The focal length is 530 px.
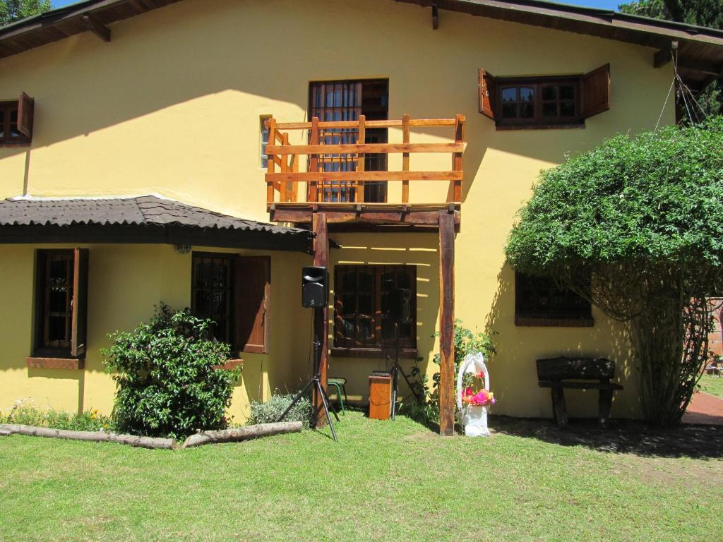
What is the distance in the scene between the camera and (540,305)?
8367 millimetres

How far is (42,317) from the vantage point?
751 cm

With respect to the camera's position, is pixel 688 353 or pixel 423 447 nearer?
pixel 423 447

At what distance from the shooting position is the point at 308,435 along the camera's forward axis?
6734 millimetres

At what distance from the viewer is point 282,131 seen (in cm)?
873

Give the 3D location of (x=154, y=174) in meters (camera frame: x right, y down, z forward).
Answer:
(-3.46, -1.61, 8.88)

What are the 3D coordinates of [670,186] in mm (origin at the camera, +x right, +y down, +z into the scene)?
(3420, -934, 5867)

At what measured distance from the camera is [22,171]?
362 inches

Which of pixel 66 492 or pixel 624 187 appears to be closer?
pixel 66 492

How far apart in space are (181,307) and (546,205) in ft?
16.5

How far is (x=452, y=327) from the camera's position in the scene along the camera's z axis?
706 cm

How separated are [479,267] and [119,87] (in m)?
6.81

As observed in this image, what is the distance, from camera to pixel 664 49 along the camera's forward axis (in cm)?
794

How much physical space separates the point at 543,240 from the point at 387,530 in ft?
13.0

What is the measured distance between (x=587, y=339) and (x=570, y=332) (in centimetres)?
28

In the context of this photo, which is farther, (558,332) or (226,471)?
(558,332)

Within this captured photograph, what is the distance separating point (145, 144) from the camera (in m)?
8.95

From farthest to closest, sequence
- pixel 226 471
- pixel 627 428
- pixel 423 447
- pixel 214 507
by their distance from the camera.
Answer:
pixel 627 428
pixel 423 447
pixel 226 471
pixel 214 507

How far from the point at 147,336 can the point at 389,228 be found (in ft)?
12.8

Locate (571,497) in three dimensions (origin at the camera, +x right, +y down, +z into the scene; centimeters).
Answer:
(198, 214, 499)

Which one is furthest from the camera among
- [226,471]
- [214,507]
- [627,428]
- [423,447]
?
[627,428]

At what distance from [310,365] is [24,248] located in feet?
14.9

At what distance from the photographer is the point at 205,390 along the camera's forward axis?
6500 mm
